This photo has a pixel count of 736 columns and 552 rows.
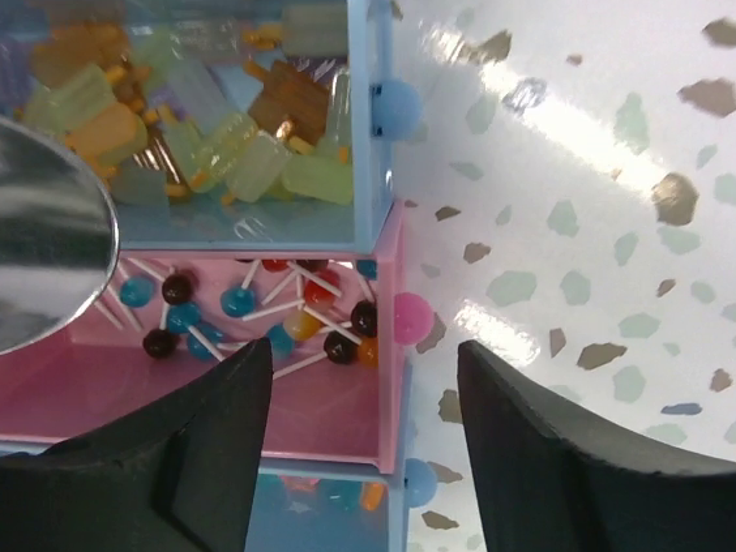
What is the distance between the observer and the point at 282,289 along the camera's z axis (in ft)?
0.730

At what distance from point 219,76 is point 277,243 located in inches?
3.38

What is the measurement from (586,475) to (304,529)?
204 millimetres

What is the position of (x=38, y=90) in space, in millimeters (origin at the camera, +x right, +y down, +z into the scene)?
(-130, -73, 201)

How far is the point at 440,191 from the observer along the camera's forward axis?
208mm

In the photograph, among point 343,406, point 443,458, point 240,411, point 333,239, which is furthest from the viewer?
point 443,458

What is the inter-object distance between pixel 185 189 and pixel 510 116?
130mm

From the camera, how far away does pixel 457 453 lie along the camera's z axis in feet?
0.815

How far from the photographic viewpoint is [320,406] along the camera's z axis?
0.647 ft

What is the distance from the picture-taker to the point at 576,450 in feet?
0.226

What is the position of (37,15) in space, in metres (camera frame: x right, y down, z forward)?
(-0.113, -0.089, 0.175)

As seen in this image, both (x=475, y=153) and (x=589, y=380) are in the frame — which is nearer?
(x=475, y=153)

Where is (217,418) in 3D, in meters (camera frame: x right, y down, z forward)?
(-0.028, 0.026, 0.094)

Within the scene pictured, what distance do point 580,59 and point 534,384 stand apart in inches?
5.37

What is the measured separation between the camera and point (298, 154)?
19.5cm

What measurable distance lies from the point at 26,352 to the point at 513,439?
8.65 inches

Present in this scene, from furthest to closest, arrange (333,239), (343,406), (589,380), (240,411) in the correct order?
1. (589,380)
2. (343,406)
3. (333,239)
4. (240,411)

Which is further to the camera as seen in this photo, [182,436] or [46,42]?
[46,42]

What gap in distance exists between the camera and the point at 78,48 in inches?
7.66

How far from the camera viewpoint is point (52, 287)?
0.111m

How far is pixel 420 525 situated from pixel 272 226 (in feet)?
0.611

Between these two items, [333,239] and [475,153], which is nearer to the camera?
[333,239]

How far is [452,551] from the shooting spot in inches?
10.60
